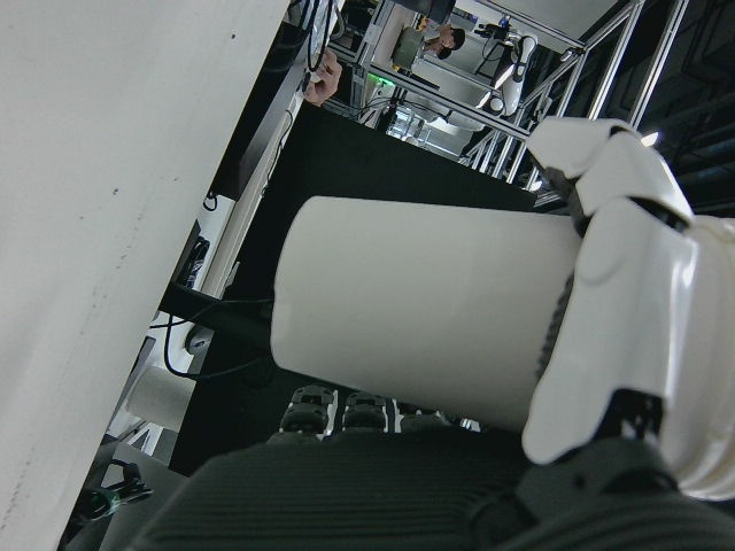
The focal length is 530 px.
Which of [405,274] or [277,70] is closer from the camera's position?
[405,274]

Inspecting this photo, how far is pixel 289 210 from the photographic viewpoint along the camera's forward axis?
0.67 meters

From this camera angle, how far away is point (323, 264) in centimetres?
12.7

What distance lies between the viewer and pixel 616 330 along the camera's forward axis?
3.21 inches

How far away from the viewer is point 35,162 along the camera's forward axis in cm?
23.2

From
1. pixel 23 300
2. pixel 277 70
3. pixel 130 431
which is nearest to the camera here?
pixel 23 300

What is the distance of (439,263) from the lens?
0.394 feet

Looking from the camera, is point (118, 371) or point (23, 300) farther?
point (118, 371)

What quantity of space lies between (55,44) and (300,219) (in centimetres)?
15.6

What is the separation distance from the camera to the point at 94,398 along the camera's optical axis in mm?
420

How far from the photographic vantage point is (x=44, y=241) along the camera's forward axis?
26.4 cm

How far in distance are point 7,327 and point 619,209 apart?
28.3cm

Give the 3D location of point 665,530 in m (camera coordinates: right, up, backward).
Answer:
(0.038, -0.032, -0.067)

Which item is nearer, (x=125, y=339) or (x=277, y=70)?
(x=125, y=339)

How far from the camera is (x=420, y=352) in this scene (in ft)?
0.40

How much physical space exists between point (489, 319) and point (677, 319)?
0.128ft

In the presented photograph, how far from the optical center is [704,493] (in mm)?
102

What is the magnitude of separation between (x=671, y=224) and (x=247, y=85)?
44.9 cm

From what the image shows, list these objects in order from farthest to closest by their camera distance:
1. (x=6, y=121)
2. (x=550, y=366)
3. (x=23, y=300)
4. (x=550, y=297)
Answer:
(x=23, y=300)
(x=6, y=121)
(x=550, y=297)
(x=550, y=366)

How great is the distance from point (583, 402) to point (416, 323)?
4.5 centimetres

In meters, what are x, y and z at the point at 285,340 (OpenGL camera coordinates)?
(-0.021, -0.015, -0.133)

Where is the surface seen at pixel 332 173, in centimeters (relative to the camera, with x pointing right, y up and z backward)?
(-4.6, 13.2, -66.3)

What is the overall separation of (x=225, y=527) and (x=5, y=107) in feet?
0.64
